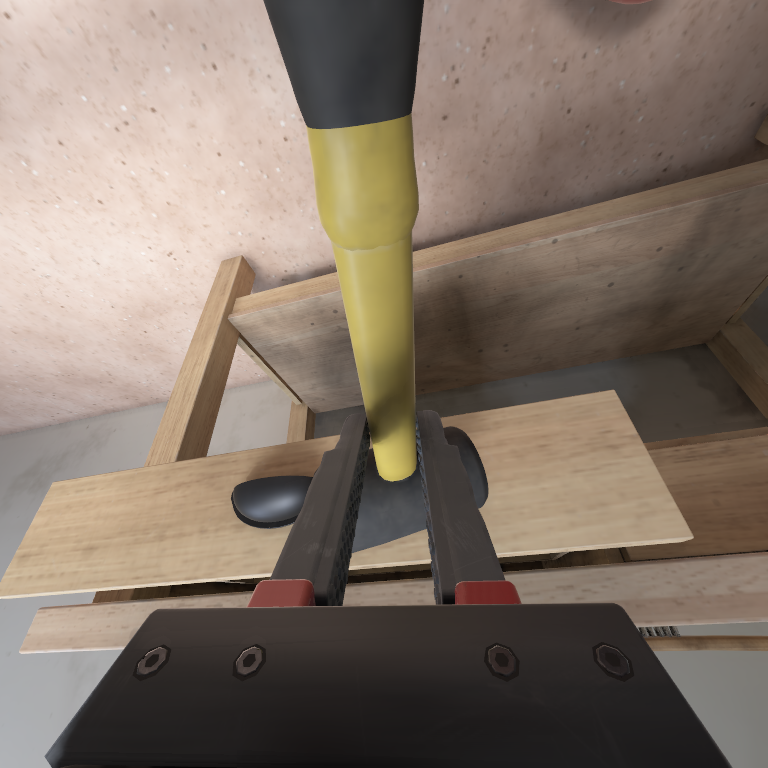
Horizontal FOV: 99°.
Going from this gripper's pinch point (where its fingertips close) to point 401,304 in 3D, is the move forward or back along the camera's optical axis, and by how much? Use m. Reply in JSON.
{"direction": "back", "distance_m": 0.064}

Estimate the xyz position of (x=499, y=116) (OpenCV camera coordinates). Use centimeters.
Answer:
(24.8, -57.4, 69.5)

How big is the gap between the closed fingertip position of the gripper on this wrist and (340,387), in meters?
0.926

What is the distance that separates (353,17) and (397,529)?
0.197m

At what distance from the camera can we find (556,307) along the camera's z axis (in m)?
0.830

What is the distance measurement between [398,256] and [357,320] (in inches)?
0.94

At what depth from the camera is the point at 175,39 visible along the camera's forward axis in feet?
1.899

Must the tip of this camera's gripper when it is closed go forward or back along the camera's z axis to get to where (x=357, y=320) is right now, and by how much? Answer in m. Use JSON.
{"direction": "back", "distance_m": 0.062}

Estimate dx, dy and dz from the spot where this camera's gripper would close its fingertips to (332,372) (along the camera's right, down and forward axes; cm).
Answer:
(-16.5, -5.8, 84.2)

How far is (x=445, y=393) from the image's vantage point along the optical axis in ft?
3.869

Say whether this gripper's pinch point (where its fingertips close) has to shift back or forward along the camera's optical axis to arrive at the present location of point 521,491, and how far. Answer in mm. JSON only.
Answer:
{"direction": "forward", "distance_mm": 89}

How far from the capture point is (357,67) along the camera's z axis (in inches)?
2.37

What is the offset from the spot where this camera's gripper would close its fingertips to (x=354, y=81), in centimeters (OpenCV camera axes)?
(-1.0, -8.0, -10.5)

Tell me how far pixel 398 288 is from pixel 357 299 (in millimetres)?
13

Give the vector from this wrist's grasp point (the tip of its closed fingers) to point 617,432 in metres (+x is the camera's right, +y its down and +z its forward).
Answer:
(0.184, 0.017, 0.095)

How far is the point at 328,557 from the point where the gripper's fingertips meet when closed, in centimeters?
9.2

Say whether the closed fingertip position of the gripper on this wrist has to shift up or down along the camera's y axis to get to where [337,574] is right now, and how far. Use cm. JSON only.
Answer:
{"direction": "down", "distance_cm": 2.5}

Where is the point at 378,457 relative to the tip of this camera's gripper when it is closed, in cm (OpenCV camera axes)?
(-0.7, 1.7, 0.4)

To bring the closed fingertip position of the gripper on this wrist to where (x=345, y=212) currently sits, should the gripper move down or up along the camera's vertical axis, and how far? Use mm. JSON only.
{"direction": "up", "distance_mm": 63}

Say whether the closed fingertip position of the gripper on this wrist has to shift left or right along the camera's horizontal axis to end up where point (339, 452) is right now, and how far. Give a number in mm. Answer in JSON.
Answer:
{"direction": "left", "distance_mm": 22}
